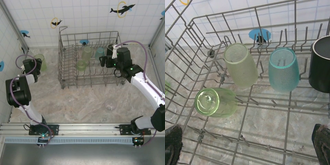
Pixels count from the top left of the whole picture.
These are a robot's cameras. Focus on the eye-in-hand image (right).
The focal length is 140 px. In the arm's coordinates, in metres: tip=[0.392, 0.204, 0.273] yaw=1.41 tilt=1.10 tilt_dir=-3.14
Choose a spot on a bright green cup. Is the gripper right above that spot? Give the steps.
Bright green cup: at (215, 101)
Where the gripper would land: (282, 163)
Offset right in the picture ≈ -0.119 m
Offset up in the picture ≈ 0.113 m
Picture right, in the arm's axes = (cos(yaw), sin(yaw)) = (cos(1.41), sin(1.41)) = (0.160, 0.987)
Picture up, in the arm's axes = (-sin(yaw), cos(yaw)) = (-0.987, 0.160)
Move = offset right × picture right + offset up × picture up = -0.119 × (0.160, 0.987) + 0.113 × (-0.987, 0.160) = (-0.131, -0.099) m
Goal = tip + move = (0.392, 0.204) + (-0.131, -0.099) = (0.261, 0.105) m
Length of the move = √((-0.131)² + (-0.099)²) = 0.164 m
Lined up (within 0.02 m)? 0.164 ≥ 0.02, so no
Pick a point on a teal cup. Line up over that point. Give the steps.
Teal cup: at (283, 70)
Where the gripper would land: (282, 163)
Offset right in the picture ≈ 0.038 m
Offset up in the picture ≈ 0.156 m
Picture right, in the arm's axes = (cos(yaw), sin(yaw)) = (cos(1.41), sin(1.41)) = (0.160, 0.987)
Picture up, in the arm's axes = (-sin(yaw), cos(yaw)) = (-0.987, 0.160)
Move = offset right × picture right + offset up × picture up = 0.038 × (0.160, 0.987) + 0.156 × (-0.987, 0.160) = (-0.148, 0.062) m
Goal = tip + move = (0.392, 0.204) + (-0.148, 0.062) = (0.244, 0.266) m
Length of the move = √((-0.148)² + 0.062²) = 0.160 m
Lined up before moving (within 0.02 m)? 0.160 ≥ 0.02, so no
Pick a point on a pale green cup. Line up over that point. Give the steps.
Pale green cup: at (241, 65)
Where the gripper would land: (282, 163)
Offset right in the picture ≈ -0.050 m
Offset up in the picture ≈ 0.181 m
Picture right, in the arm's axes = (cos(yaw), sin(yaw)) = (cos(1.41), sin(1.41)) = (0.160, 0.987)
Picture up, in the arm's axes = (-sin(yaw), cos(yaw)) = (-0.987, 0.160)
Move = offset right × picture right + offset up × picture up = -0.050 × (0.160, 0.987) + 0.181 × (-0.987, 0.160) = (-0.187, -0.020) m
Goal = tip + move = (0.392, 0.204) + (-0.187, -0.020) = (0.205, 0.184) m
Length of the move = √((-0.187)² + (-0.020)²) = 0.188 m
Lined up before moving (within 0.02 m)? 0.188 ≥ 0.02, so no
